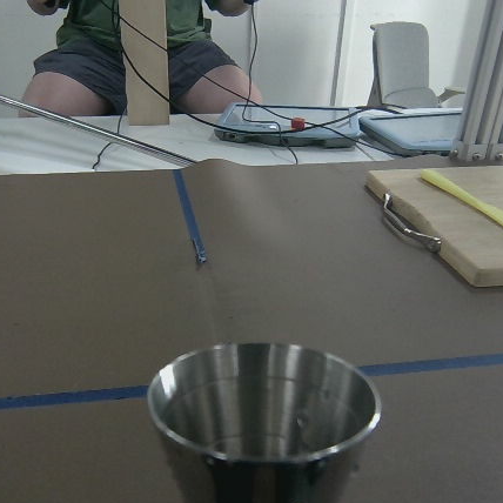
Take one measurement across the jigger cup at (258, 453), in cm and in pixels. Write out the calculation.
True span ≈ 5.5 cm
Edges: (166, 453), (357, 453)
Span in pixels = 357 - 166 = 191 px
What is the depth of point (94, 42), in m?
1.480
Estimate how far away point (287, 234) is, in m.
0.522
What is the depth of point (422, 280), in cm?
45.0
